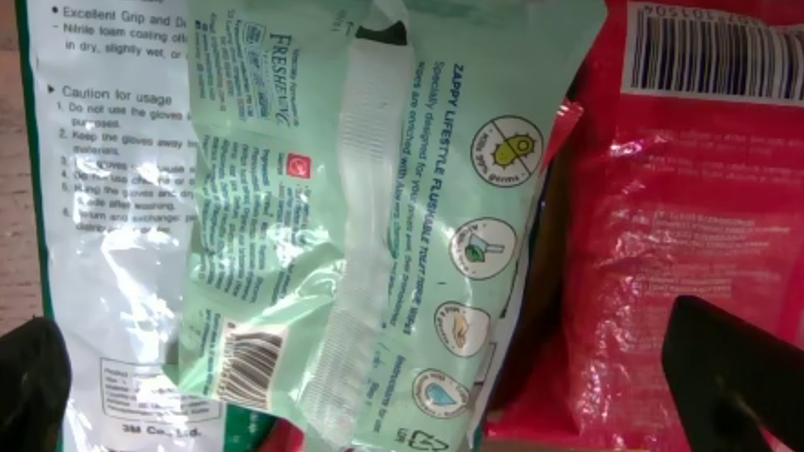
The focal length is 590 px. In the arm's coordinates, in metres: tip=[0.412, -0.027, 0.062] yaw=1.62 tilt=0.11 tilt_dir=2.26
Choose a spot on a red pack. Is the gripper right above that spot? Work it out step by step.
Red pack: at (755, 175)
Going straight down, the gripper lands at: (339, 256)
Gap right in the picture ≈ 0.092 m
Gap up in the picture ≈ 0.015 m
Picture right, in the arm's axes = (cos(yaw), sin(yaw)) = (cos(1.62), sin(1.62)) = (-0.049, 0.999)
Picture up, in the arm's axes = (-sin(yaw), cos(yaw)) = (-0.999, -0.049)
Move = gap right × picture right + gap up × picture up = 0.092 × (-0.049, 0.999) + 0.015 × (-0.999, -0.049) = (-0.019, 0.091) m
Goal = tip + move = (0.412, -0.027) + (-0.019, 0.091) = (0.393, 0.064) m
Distance to move = √((-0.019)² + 0.091²) = 0.093 m
Lined up (within 0.02 m)? 0.093 ≥ 0.02, so no
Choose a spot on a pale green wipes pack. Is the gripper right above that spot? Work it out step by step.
Pale green wipes pack: at (376, 135)
Going straight down, the gripper lands at: (339, 256)
Gap right in the picture ≈ 0.006 m
Gap up in the picture ≈ 0.028 m
Picture right, in the arm's axes = (cos(yaw), sin(yaw)) = (cos(1.62), sin(1.62)) = (-0.049, 0.999)
Picture up, in the arm's axes = (-sin(yaw), cos(yaw)) = (-0.999, -0.049)
Move = gap right × picture right + gap up × picture up = 0.006 × (-0.049, 0.999) + 0.028 × (-0.999, -0.049) = (-0.028, 0.005) m
Goal = tip + move = (0.412, -0.027) + (-0.028, 0.005) = (0.384, -0.022) m
Distance to move = √((-0.028)² + 0.005²) = 0.028 m
Lined up (within 0.02 m)? 0.028 ≥ 0.02, so no
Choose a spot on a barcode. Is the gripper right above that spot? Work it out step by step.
Barcode: at (711, 55)
Going straight down, the gripper lands at: (339, 256)
Gap right in the picture ≈ 0.081 m
Gap up in the picture ≈ 0.039 m
Picture right, in the arm's axes = (cos(yaw), sin(yaw)) = (cos(1.62), sin(1.62)) = (-0.049, 0.999)
Picture up, in the arm's axes = (-sin(yaw), cos(yaw)) = (-0.999, -0.049)
Move = gap right × picture right + gap up × picture up = 0.081 × (-0.049, 0.999) + 0.039 × (-0.999, -0.049) = (-0.043, 0.079) m
Goal = tip + move = (0.412, -0.027) + (-0.043, 0.079) = (0.369, 0.052) m
Distance to move = √((-0.043)² + 0.079²) = 0.090 m
Lined up (within 0.02 m)? 0.090 ≥ 0.02, so no
